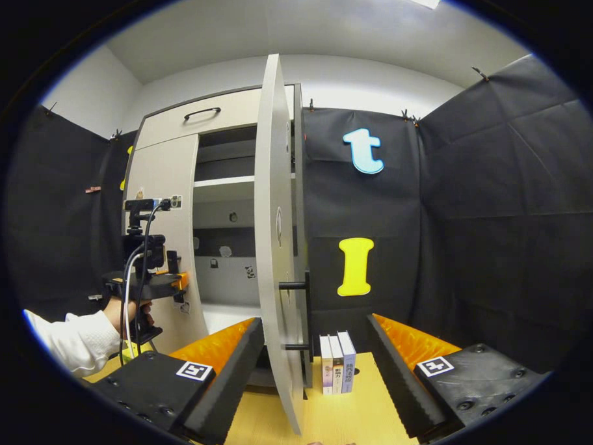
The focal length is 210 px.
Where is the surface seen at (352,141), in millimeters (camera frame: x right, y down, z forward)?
(237, -402, 823)

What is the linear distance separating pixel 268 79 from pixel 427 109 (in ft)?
4.45

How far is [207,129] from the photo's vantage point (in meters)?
0.44

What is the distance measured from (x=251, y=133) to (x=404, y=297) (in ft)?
3.02

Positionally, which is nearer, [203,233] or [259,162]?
[259,162]

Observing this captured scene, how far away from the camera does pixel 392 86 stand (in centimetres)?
100.4

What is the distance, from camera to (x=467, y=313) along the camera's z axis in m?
0.48

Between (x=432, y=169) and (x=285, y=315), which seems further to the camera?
(x=432, y=169)

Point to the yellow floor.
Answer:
(348,422)

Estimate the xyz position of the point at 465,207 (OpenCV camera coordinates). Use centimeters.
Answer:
(59.6, -6.3, 56.0)

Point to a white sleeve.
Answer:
(72, 341)

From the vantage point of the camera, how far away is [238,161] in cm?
70.5

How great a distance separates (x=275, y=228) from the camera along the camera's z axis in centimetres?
20.2

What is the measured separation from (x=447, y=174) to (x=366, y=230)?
0.44 metres

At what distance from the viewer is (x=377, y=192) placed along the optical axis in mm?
807

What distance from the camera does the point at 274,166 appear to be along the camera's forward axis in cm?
20.8

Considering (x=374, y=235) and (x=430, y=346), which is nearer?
(x=430, y=346)

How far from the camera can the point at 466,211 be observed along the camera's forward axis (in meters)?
0.55

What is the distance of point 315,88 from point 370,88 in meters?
0.36
